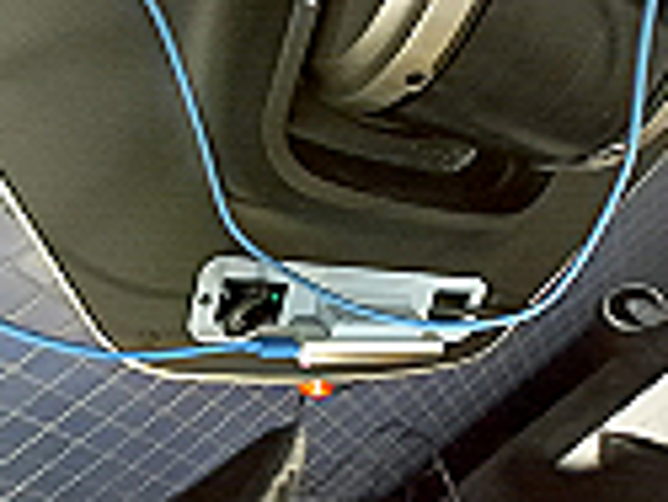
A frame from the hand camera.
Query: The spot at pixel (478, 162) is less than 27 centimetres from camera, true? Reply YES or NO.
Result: NO
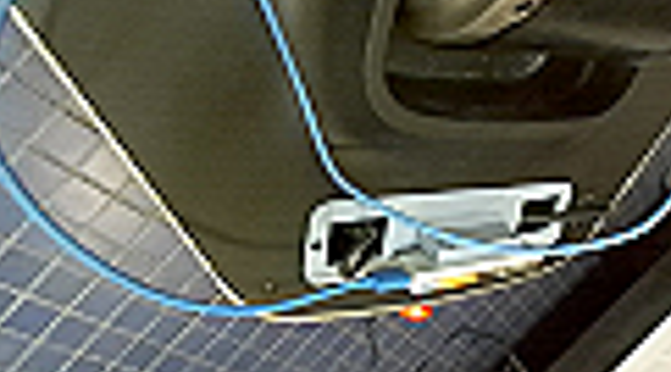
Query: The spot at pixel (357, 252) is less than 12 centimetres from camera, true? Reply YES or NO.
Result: NO
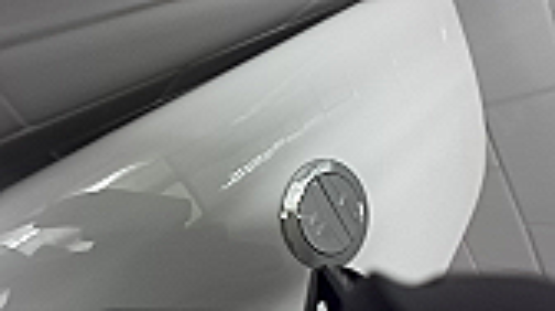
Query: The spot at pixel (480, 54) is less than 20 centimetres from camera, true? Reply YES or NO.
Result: NO
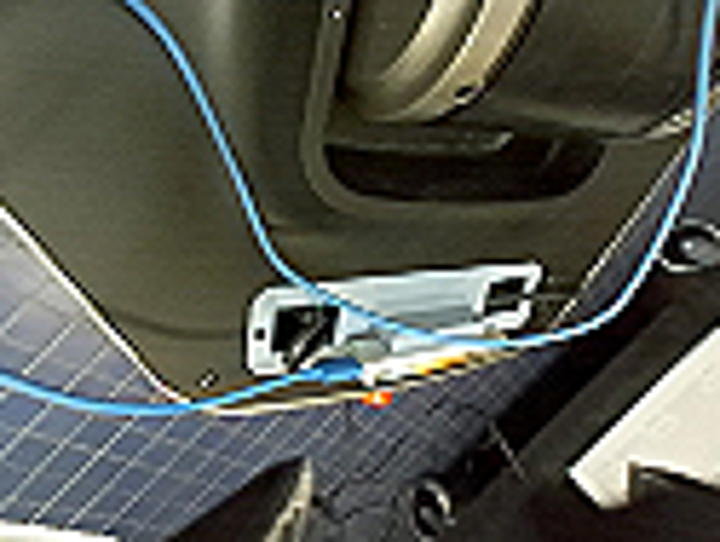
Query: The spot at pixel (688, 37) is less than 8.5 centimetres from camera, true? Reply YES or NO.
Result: NO
